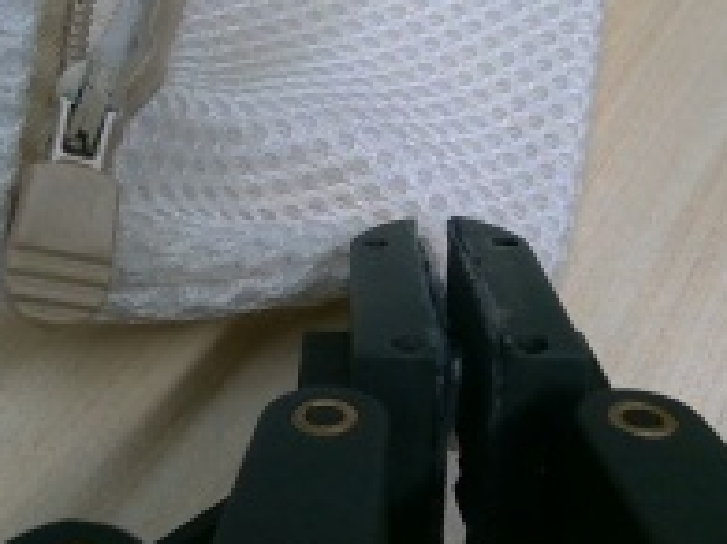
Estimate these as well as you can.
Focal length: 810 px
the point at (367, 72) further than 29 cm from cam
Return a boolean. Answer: false
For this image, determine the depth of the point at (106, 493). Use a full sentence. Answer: Relative to the camera, the point at (106, 493) sits at a depth of 10.3 cm.
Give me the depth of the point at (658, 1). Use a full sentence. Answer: The picture puts the point at (658, 1) at a depth of 14.5 cm.
